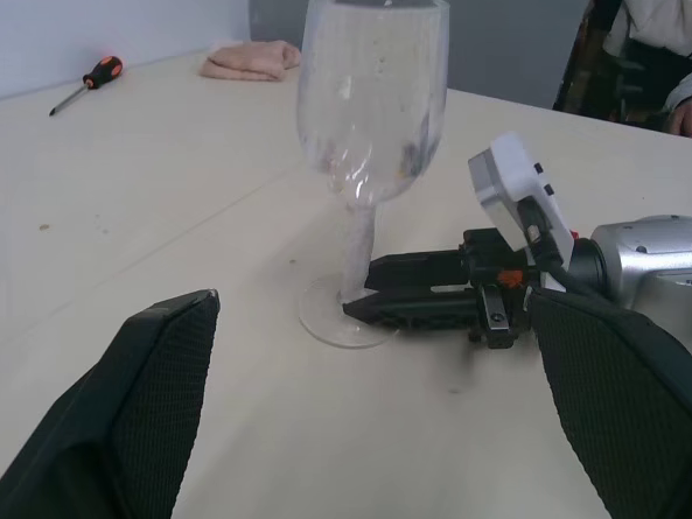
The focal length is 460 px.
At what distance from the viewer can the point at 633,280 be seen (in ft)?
0.737

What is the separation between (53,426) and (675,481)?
83 mm

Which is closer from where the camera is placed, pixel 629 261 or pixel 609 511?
pixel 609 511

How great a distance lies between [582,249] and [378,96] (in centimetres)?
13.7

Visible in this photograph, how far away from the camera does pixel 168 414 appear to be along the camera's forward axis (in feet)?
0.241

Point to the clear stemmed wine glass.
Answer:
(371, 111)

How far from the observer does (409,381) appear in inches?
9.66

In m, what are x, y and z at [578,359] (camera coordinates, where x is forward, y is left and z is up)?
(0.084, -0.042, -0.018)

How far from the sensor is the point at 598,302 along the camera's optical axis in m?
0.086

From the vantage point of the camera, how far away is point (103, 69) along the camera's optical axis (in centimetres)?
60.8

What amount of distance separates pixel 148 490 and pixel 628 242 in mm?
240

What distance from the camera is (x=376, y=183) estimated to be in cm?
21.4

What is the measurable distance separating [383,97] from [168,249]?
0.676ft

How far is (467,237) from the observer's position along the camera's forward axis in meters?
0.273

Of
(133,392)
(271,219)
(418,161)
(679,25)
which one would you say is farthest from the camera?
(679,25)

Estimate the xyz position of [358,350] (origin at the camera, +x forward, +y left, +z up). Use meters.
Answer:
(0.261, -0.007, -0.052)

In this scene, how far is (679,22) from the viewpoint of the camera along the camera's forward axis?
995mm

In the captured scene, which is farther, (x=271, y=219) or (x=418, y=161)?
(x=271, y=219)
